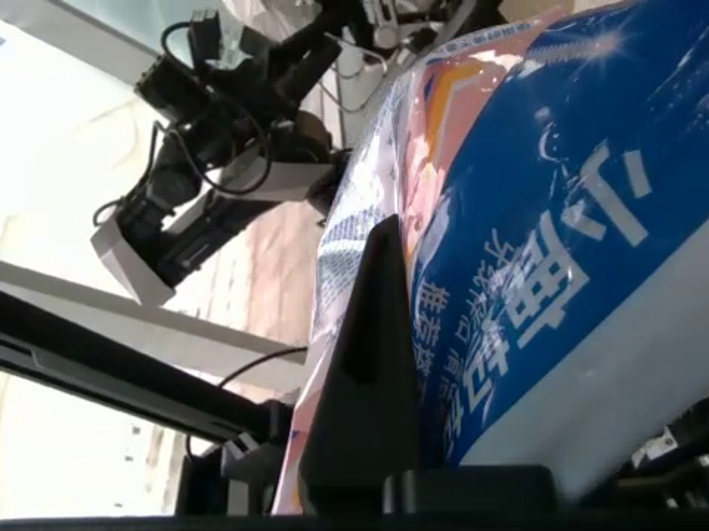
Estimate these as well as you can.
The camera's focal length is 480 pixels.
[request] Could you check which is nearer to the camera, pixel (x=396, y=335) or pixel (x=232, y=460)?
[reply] pixel (x=396, y=335)
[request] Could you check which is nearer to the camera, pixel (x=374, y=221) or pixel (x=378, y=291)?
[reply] pixel (x=378, y=291)
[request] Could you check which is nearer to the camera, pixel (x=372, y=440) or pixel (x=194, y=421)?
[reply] pixel (x=372, y=440)
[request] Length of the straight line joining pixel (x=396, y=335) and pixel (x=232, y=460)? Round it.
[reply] roughly 43 centimetres
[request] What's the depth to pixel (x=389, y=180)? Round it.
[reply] roughly 11 centimetres
